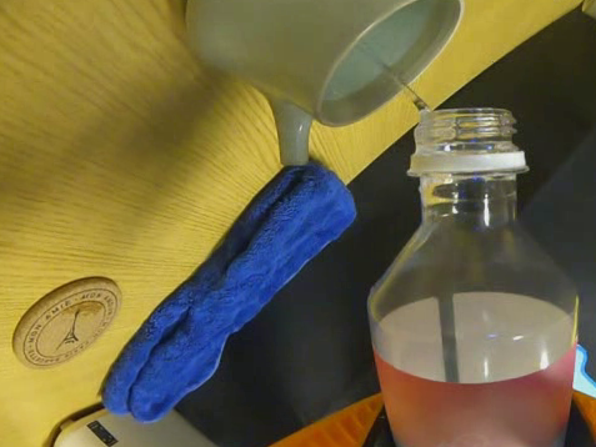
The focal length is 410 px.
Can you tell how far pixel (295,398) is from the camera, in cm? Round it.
50
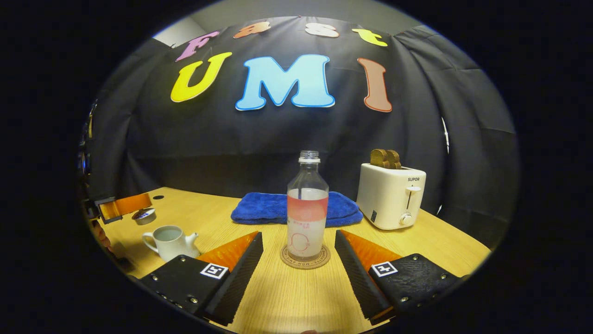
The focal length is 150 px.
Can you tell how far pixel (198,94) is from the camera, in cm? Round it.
43
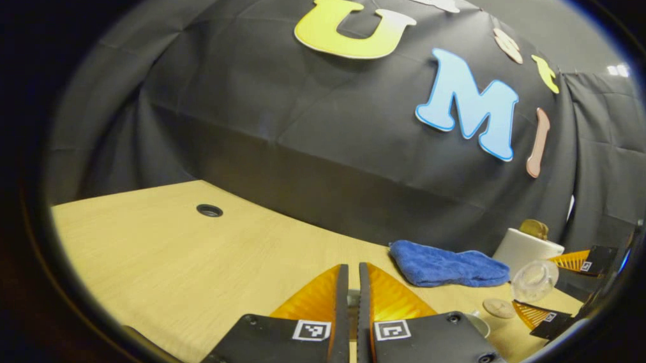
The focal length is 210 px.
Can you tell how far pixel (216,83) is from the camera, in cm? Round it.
49
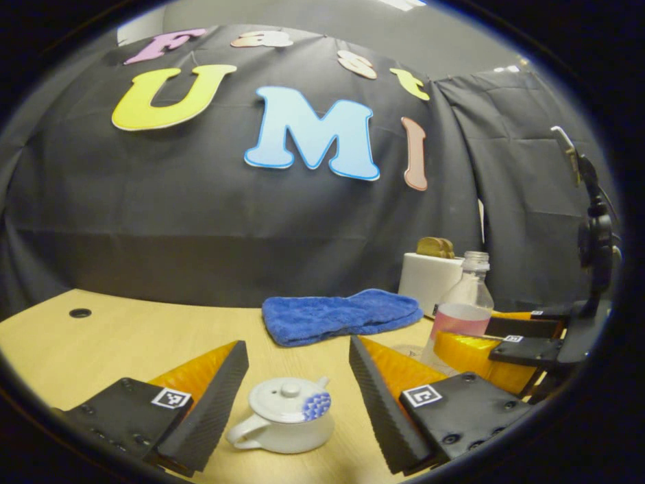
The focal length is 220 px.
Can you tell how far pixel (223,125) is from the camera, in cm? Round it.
46
